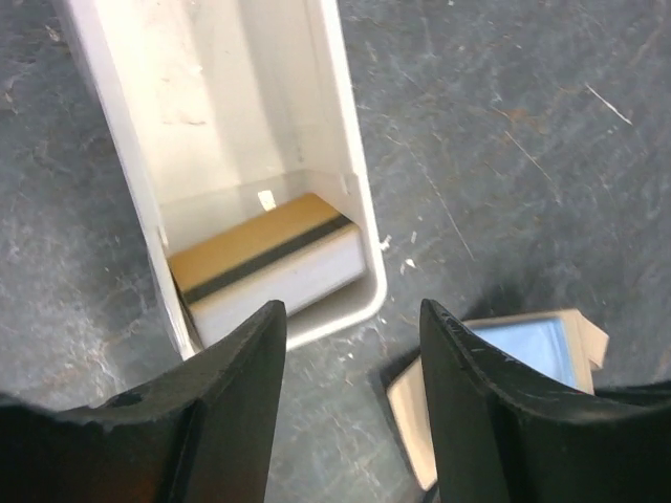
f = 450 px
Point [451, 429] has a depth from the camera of 98 millimeters.
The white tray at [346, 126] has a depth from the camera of 196 millimeters.
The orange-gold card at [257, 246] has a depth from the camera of 222 millimeters.
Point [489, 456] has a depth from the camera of 70 millimeters.
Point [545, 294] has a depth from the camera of 364 millimeters.
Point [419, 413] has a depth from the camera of 324 millimeters.
